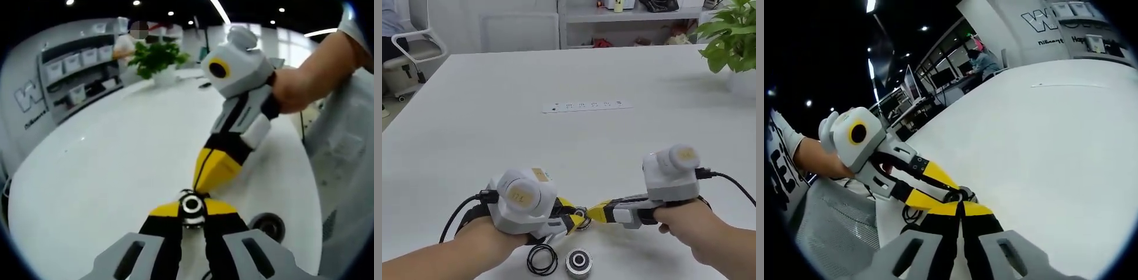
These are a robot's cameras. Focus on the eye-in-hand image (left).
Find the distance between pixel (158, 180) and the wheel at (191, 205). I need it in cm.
Approximately 6.8cm

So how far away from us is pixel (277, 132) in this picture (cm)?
Approximately 23.2cm

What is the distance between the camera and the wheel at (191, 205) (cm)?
Approximately 12.5cm

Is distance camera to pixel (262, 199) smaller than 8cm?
Nope

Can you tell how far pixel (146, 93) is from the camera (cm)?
Approximately 65.3cm

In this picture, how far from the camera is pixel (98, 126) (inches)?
Approximately 14.8in

